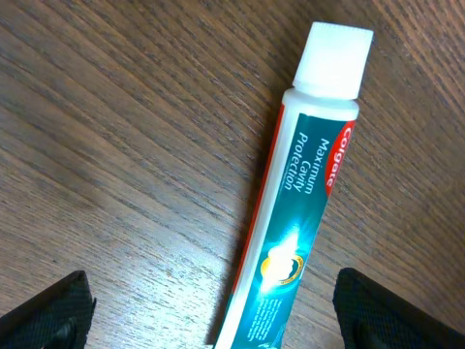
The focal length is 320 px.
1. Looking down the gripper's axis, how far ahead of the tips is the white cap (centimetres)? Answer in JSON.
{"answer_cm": 2.1}
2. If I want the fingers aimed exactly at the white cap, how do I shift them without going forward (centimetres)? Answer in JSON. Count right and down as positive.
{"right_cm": 3.2, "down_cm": -6.1}
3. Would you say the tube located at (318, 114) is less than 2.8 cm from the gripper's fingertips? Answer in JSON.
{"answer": false}
